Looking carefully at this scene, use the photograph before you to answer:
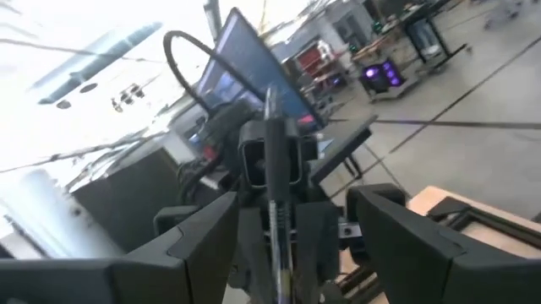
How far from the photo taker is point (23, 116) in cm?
333.4

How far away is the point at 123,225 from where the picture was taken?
3.585m

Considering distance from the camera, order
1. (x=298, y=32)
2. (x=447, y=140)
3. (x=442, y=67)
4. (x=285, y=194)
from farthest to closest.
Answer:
(x=298, y=32) > (x=442, y=67) > (x=447, y=140) > (x=285, y=194)

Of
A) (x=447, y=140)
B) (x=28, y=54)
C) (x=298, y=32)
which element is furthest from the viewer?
(x=298, y=32)

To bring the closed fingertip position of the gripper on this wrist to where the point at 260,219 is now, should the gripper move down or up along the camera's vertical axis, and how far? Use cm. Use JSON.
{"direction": "down", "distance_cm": 2.5}

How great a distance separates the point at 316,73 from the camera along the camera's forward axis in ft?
16.762

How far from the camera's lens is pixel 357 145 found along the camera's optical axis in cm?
102.0

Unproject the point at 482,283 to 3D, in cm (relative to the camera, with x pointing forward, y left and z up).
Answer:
(5.0, -3.9, -2.4)

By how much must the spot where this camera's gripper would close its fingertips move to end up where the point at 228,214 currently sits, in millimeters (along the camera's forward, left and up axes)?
(-22, 24, -1)

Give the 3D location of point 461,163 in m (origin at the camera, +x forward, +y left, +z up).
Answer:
(2.127, -1.486, -0.074)

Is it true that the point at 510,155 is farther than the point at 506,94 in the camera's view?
No

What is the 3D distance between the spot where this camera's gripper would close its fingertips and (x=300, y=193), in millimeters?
107

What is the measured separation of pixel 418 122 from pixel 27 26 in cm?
425.3

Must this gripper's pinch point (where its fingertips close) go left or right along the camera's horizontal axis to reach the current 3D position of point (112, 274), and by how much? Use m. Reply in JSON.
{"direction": "left", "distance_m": 0.031}

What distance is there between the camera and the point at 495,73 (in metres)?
2.975

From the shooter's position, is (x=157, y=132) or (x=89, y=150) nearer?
(x=89, y=150)

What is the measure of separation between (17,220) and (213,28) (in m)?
3.421

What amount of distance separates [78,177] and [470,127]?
4.623 m

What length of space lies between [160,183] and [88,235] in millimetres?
1093

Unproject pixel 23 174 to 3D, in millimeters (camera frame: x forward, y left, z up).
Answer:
(3395, 3089, -256)

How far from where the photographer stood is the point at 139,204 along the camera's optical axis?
373.2cm

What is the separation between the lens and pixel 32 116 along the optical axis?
134.29 inches

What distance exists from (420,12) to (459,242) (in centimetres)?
498.5

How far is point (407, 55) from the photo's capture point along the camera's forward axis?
4725mm

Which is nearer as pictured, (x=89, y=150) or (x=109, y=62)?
(x=109, y=62)

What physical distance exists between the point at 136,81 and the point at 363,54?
12.361 ft

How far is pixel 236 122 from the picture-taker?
0.259 metres
